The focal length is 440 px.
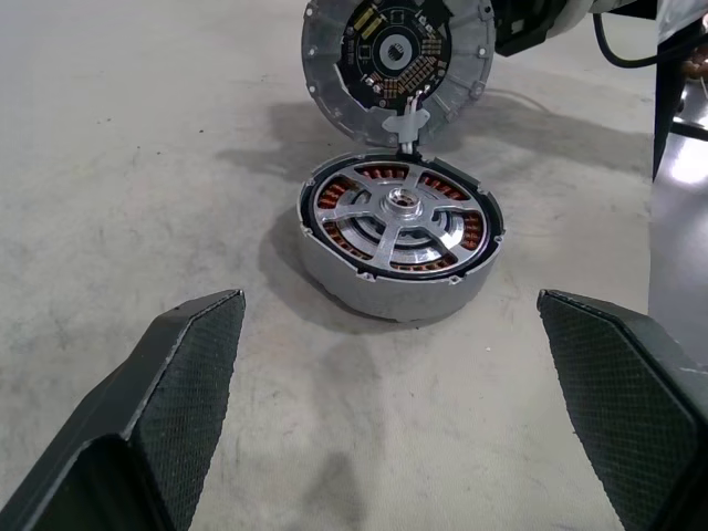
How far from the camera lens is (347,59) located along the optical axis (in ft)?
0.75

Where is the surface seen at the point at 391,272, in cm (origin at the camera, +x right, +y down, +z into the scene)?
(1.6, 0.2, 18.0)

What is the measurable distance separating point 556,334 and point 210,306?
0.245 feet

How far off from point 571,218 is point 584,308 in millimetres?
193

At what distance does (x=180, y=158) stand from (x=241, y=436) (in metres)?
0.18

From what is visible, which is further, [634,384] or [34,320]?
[34,320]

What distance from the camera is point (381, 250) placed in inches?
7.38

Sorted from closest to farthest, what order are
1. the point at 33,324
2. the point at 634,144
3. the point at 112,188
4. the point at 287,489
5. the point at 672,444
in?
1. the point at 672,444
2. the point at 287,489
3. the point at 33,324
4. the point at 112,188
5. the point at 634,144

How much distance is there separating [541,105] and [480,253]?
231 millimetres

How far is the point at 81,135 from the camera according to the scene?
0.27 m

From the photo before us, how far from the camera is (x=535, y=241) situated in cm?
23.9

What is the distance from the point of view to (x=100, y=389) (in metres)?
0.07

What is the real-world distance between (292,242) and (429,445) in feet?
0.38

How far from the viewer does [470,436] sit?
0.16m

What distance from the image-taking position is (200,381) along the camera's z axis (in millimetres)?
78

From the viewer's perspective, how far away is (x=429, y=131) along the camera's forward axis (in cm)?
23.9

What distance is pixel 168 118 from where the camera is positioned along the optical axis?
294 mm

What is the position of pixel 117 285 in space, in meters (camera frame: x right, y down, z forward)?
(-0.106, 0.008, 0.195)

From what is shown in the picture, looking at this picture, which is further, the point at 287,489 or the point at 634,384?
the point at 287,489

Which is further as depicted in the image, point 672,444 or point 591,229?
point 591,229

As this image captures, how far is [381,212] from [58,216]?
0.545 feet

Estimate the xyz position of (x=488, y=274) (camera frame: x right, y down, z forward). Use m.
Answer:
(0.061, 0.003, 0.197)

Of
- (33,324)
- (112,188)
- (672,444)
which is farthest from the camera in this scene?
(112,188)
